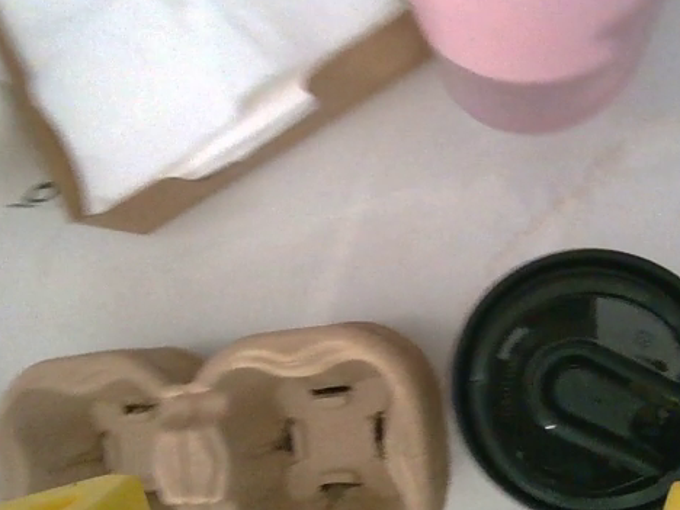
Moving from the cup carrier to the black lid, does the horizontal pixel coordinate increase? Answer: yes
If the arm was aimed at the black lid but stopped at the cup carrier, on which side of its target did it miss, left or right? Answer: left
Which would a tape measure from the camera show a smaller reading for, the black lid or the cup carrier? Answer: the black lid
